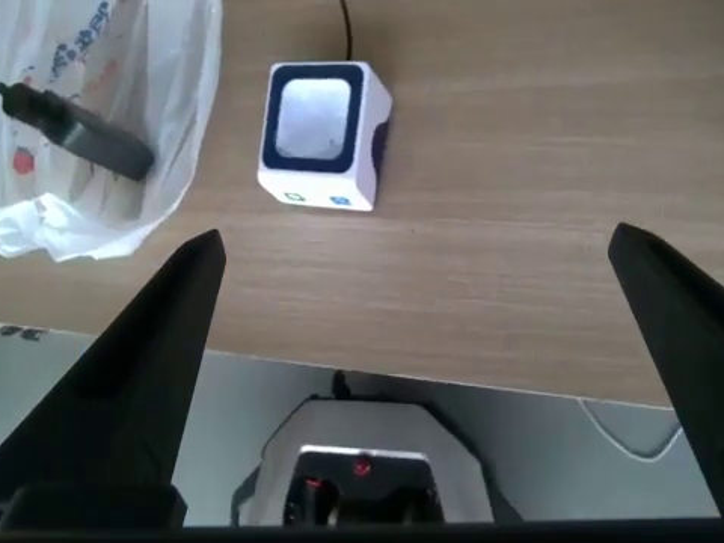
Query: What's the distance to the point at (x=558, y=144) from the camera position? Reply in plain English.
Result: Along the camera's viewing axis, the point at (x=558, y=144) is 39.5 centimetres out.
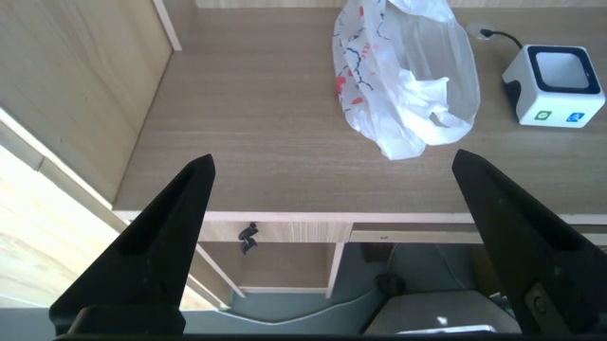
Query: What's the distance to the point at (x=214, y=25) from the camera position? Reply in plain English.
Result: Along the camera's viewing axis, the point at (x=214, y=25) is 60.4 centimetres out.
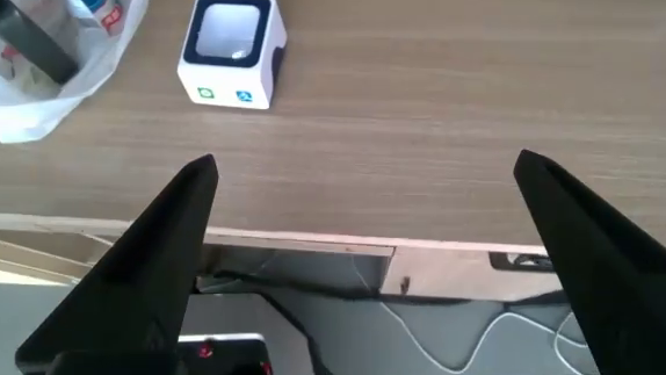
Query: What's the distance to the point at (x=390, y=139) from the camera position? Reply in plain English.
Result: Along the camera's viewing axis, the point at (x=390, y=139) is 40.8 centimetres out.
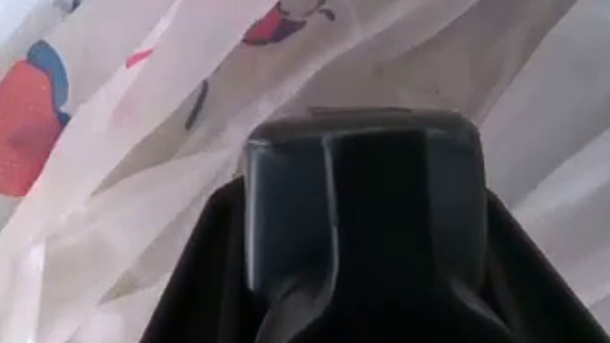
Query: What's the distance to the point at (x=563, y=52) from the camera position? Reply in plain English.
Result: Along the camera's viewing axis, the point at (x=563, y=52) is 19.1 centimetres out.
